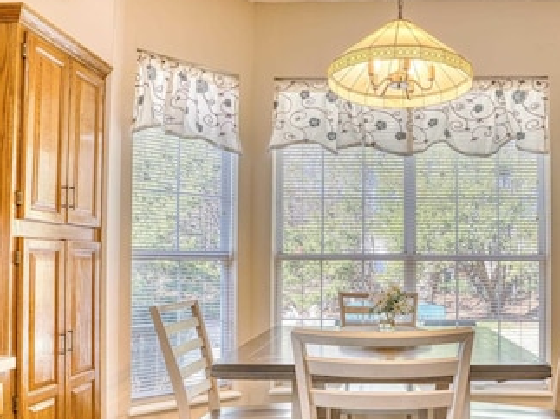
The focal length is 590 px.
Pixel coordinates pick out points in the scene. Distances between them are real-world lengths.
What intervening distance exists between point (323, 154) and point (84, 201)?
53.8 inches

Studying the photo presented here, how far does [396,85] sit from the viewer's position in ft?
7.82

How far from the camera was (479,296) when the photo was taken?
3.26m

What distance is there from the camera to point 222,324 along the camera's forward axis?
3357 millimetres

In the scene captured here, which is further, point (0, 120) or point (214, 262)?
point (214, 262)

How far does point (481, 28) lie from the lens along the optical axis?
133 inches

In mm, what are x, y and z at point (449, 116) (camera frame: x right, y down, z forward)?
(958, -518, 3267)

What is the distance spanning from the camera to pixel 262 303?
3429mm

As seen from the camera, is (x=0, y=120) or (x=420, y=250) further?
(x=420, y=250)

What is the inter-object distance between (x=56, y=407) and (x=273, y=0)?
245 cm

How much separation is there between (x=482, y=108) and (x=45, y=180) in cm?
224

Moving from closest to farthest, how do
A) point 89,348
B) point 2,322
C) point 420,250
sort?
point 2,322, point 89,348, point 420,250

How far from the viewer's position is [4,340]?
2.18 m

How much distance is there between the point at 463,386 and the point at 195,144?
218 cm

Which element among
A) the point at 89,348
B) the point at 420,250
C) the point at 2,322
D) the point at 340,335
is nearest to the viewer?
the point at 340,335

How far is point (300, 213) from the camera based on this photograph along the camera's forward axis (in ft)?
11.4

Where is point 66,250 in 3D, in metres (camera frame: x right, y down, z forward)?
(-0.86, 0.17, 2.54)

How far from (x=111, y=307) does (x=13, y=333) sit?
0.70 metres

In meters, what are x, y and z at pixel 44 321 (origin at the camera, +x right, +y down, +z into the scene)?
(-0.89, 0.44, 2.37)

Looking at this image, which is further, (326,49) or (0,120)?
(326,49)

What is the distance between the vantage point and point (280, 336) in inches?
103

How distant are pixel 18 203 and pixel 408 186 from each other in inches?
79.8

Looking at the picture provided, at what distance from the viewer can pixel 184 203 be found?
130 inches
